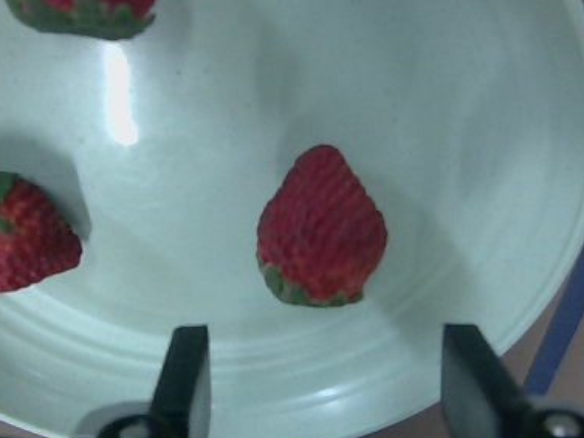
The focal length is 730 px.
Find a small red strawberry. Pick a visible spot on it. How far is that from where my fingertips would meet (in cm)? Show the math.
Where the fingertips would meet: at (327, 359), depth ≈ 15.9 cm
Small red strawberry: at (319, 231), depth ≈ 17.8 cm
Forward = object depth - fingertip depth = 17.8 - 15.9 = 1.9 cm
Right of the fingertips ≈ -0.1 cm
Down from the fingertips ≈ -2.7 cm
Total distance = √(forward² + right² + down²) = √(1.9² + (-0.1)² + (-2.7)²) = 3.3 cm
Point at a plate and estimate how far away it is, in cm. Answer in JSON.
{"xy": [367, 0], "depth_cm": 16.2}
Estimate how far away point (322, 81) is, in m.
0.176
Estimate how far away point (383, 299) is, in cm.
21.4
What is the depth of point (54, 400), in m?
0.223
